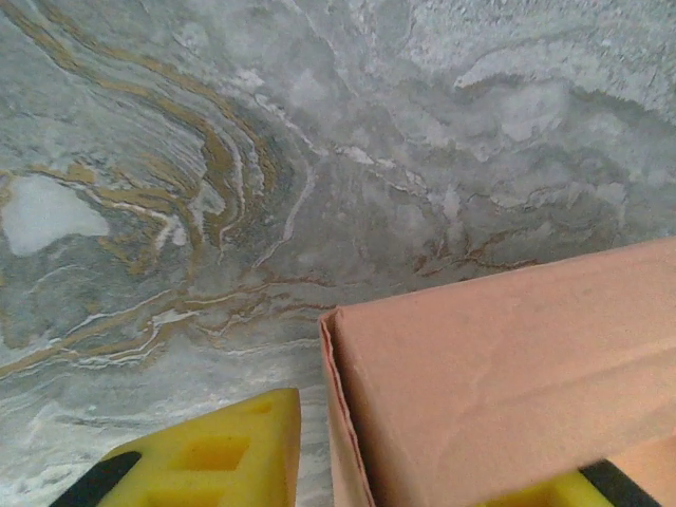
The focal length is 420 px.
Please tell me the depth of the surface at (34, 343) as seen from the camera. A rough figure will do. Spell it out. ten centimetres
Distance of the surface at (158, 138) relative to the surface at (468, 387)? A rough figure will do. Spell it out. nine centimetres
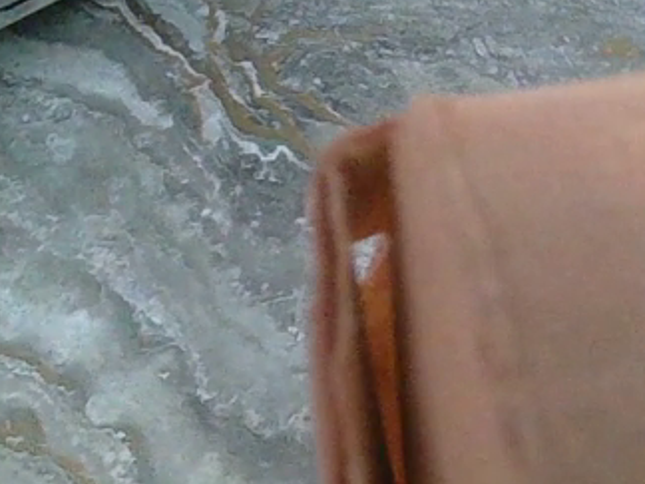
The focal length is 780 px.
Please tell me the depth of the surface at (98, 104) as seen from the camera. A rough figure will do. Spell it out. seventeen centimetres
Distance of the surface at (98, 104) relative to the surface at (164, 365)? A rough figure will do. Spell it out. six centimetres
